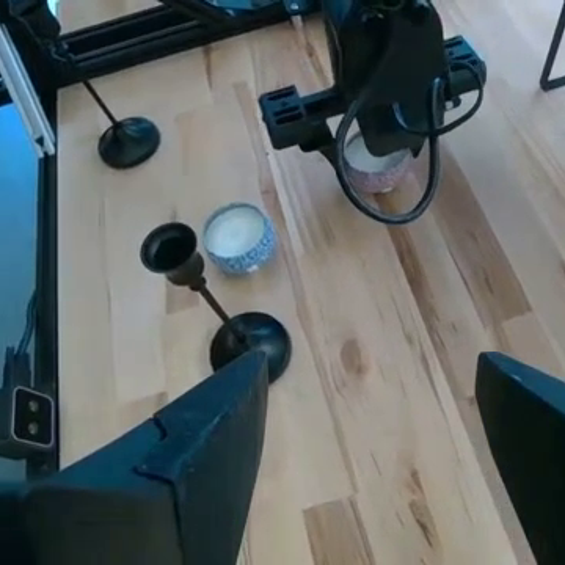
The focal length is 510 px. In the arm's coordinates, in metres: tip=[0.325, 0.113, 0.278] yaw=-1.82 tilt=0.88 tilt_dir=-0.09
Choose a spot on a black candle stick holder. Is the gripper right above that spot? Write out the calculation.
Black candle stick holder: pixel (251, 330)
Spot straight below the gripper: (428, 508)
Offset right in the image ≈ -0.133 m
Offset up in the image ≈ 0.136 m
Image right, in the arm's axes = (cos(yaw), sin(yaw)) = (cos(-1.82), sin(-1.82)) = (-0.247, -0.969)
Image up, in the arm's axes = (-sin(yaw), cos(yaw)) = (0.969, -0.247)
Move = offset right × image right + offset up × image up = -0.133 × (-0.247, -0.969) + 0.136 × (0.969, -0.247) = (0.165, 0.095) m
Target = tip + move = (0.325, 0.113) + (0.165, 0.095) = (0.490, 0.208) m
Distance to move = √(0.165² + 0.095²) = 0.190 m
Lined up (within 0.02 m)? 0.190 ≥ 0.02, so no
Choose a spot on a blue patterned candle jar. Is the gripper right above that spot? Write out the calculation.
Blue patterned candle jar: pixel (237, 237)
Spot straight below the gripper: (428, 508)
Offset right in the image ≈ -0.149 m
Offset up in the image ≈ 0.224 m
Image right, in the arm's axes = (cos(yaw), sin(yaw)) = (cos(-1.82), sin(-1.82)) = (-0.247, -0.969)
Image up, in the arm's axes = (-sin(yaw), cos(yaw)) = (0.969, -0.247)
Move = offset right × image right + offset up × image up = -0.149 × (-0.247, -0.969) + 0.224 × (0.969, -0.247) = (0.254, 0.089) m
Target = tip + move = (0.325, 0.113) + (0.254, 0.089) = (0.579, 0.202) m
Distance to move = √(0.254² + 0.089²) = 0.269 m
Lined up (within 0.02 m)? 0.269 ≥ 0.02, so no
